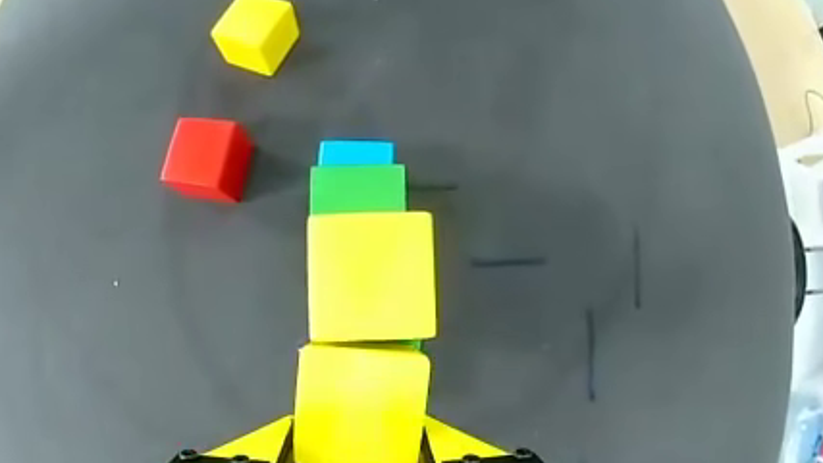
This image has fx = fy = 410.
[request] Discarding the one that sits higher in the picture, which of the bright yellow cube @ [369, 259] or the top red cube @ [207, 166] is kept?
[reply] the bright yellow cube
[request] If the image is turned a quarter turn clockwise, does the bright yellow cube @ [369, 259] end up higher or lower than the top red cube @ [207, 166]?
[reply] lower
[request] Which sideways nudge to the top red cube @ [207, 166] is the risky one with the bright yellow cube @ [369, 259] nearby, left or right from the camera's view?
[reply] right
[request] If the two were slid sideways, each keeping its distance from the camera, until they overlapped in the picture, which of the bright yellow cube @ [369, 259] or the top red cube @ [207, 166] would be on top?
[reply] the bright yellow cube
